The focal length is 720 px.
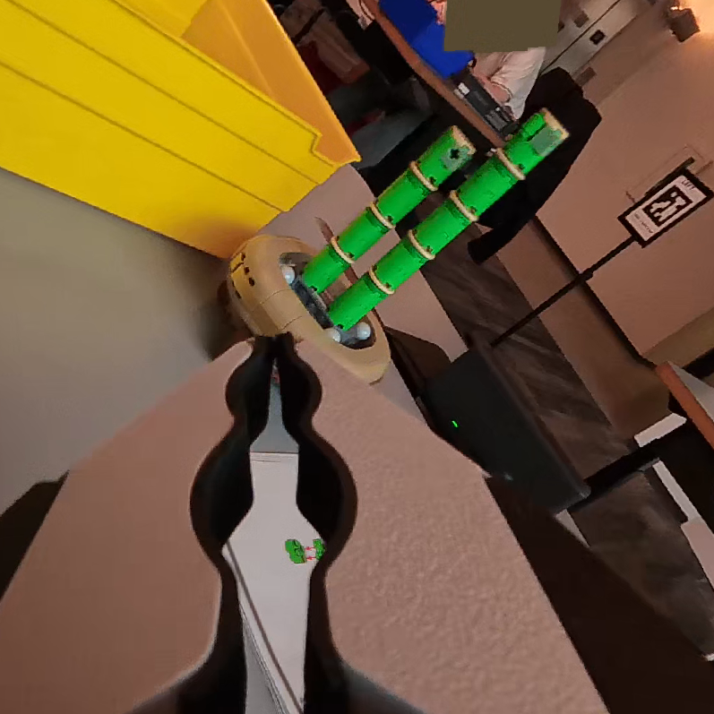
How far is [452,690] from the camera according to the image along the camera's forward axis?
6.8cm

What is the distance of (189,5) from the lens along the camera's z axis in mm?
507

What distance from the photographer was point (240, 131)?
1.177ft

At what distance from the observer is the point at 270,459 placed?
346mm

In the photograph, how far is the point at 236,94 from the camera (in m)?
0.339

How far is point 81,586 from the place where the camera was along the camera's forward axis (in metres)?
0.076
